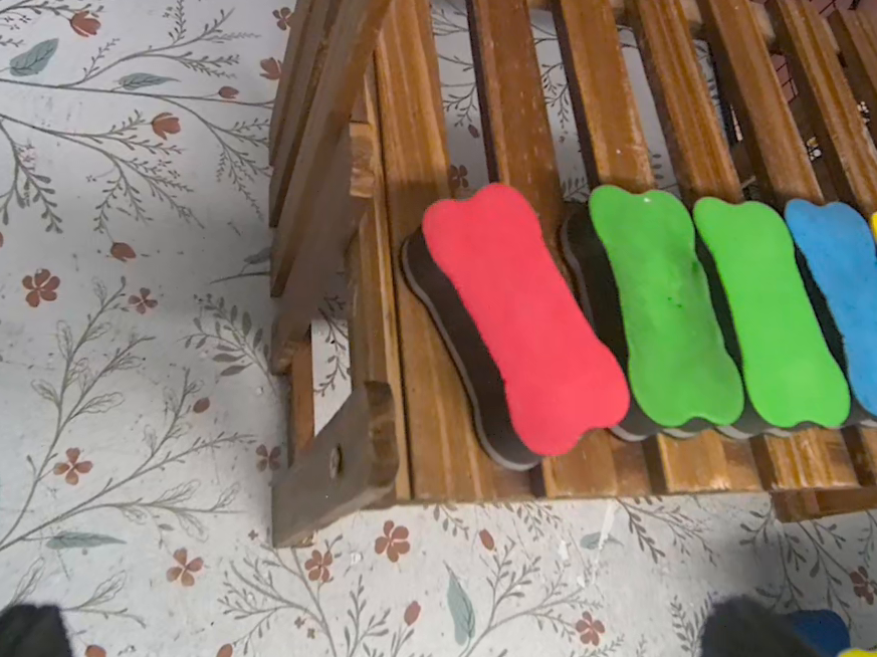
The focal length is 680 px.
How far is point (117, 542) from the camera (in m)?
0.280
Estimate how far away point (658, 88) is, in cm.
26.7
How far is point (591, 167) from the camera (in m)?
0.239
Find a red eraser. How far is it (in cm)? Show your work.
Position in the image: (566, 385)
Edge pixels: (467, 199), (584, 433)
Size in the image = √((584 − 467)² + (433 − 199)²) = 262 px
True size ≈ 6.6 cm
Depth = focal length × true size / size in the image = 680 × 6.6 / 262 = 17.1 cm
